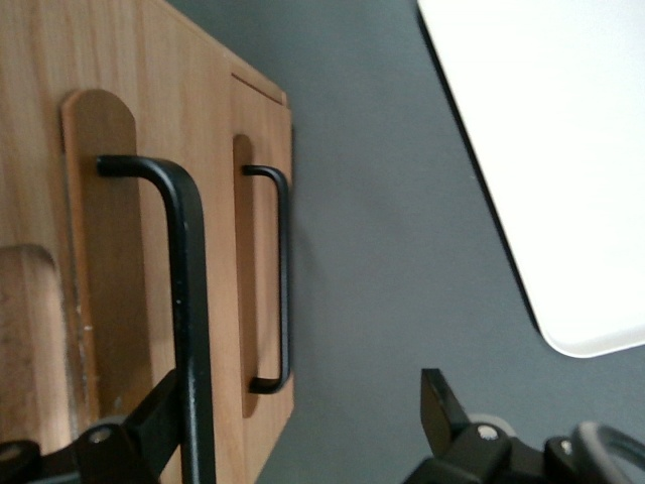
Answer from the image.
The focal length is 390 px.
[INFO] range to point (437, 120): 0.36 m
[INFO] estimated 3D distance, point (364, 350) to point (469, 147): 0.23 m
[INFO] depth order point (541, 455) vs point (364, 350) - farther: Point (364, 350)
